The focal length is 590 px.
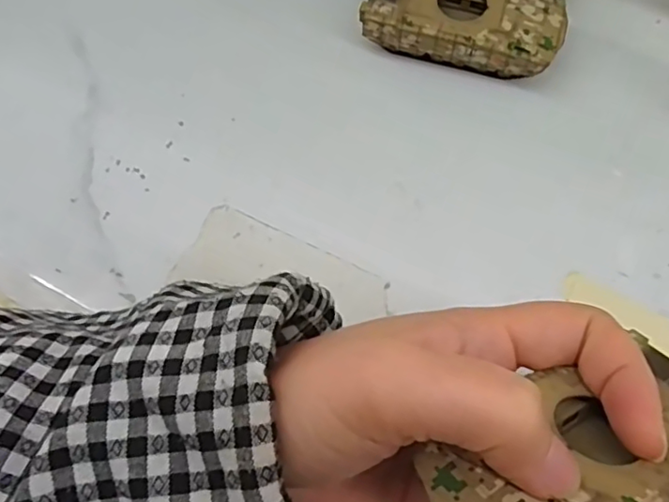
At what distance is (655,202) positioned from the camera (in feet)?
0.893

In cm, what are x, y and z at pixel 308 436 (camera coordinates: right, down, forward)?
(-0.6, 4.4, 14.0)

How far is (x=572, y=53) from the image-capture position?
0.305 m

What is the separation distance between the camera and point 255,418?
0.140 meters

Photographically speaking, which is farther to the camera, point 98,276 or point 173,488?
point 98,276

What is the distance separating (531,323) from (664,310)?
11.7 cm

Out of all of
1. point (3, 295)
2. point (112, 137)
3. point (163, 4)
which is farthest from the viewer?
point (163, 4)

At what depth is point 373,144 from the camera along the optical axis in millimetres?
290

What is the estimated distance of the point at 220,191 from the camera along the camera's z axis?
28.3 centimetres

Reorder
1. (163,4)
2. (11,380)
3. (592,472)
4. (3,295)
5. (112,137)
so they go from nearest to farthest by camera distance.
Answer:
(592,472), (11,380), (3,295), (112,137), (163,4)

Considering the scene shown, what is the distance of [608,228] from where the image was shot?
26.8cm

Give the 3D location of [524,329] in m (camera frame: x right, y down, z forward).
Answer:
(0.057, 0.024, 0.172)

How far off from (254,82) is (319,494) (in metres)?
0.209

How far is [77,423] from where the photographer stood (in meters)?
0.151

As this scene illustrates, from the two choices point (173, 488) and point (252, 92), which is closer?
point (173, 488)

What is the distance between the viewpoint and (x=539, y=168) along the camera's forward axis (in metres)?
0.286

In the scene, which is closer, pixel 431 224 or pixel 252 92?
pixel 431 224

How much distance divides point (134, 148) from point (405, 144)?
0.436 ft

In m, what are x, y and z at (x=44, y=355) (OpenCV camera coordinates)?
(-0.089, 0.032, 0.186)

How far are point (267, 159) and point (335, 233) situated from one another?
0.167 feet

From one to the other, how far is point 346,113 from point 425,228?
2.87 inches

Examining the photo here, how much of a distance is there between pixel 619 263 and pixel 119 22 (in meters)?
0.282

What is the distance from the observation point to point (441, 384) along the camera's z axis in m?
0.128
